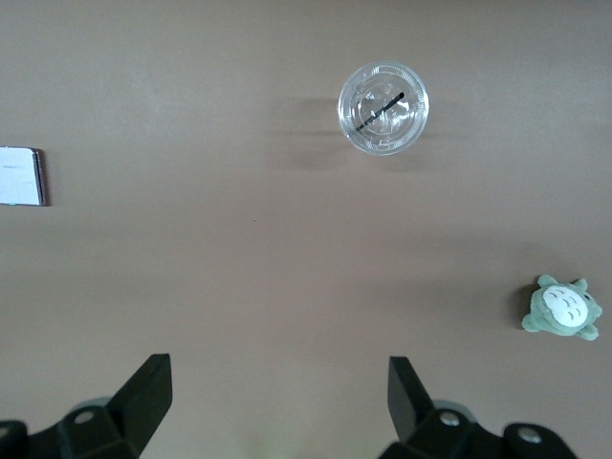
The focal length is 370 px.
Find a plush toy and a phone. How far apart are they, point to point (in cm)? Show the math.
Plush toy: at (562, 310), depth ~ 53.2 cm
Phone: at (21, 176), depth ~ 54.7 cm
Gap in the image plane ~ 82.1 cm
Depth gap = 54.7 - 53.2 = 1.5 cm
Distance = sqrt(gap in the image plane**2 + depth gap**2) = sqrt(82.1**2 + 1.5**2) = 82.1 cm
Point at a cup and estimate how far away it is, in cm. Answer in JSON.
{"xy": [382, 108], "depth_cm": 40.6}
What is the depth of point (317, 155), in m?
0.55
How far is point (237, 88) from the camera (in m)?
0.53
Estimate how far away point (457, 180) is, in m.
0.56
